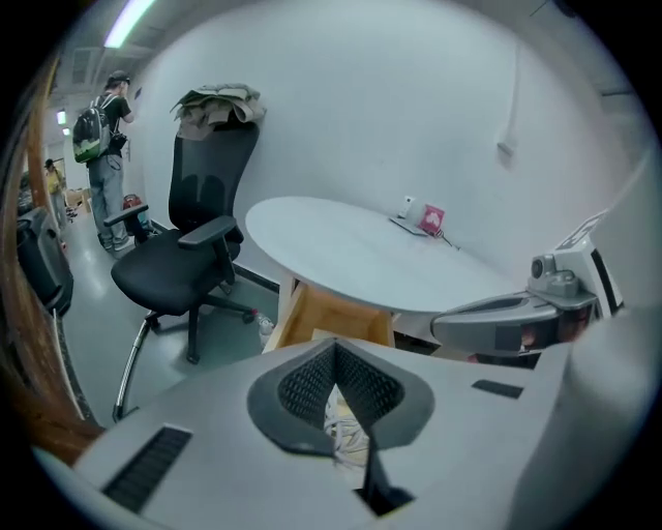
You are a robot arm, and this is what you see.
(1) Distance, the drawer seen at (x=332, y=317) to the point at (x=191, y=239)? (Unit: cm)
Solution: 43.5
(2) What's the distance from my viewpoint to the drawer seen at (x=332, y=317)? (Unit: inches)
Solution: 15.4
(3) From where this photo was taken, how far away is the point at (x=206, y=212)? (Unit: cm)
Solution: 61.9
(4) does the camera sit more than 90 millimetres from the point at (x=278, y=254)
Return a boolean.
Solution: true
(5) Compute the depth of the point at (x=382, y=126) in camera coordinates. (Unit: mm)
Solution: 504
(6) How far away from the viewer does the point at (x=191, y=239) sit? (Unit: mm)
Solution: 336
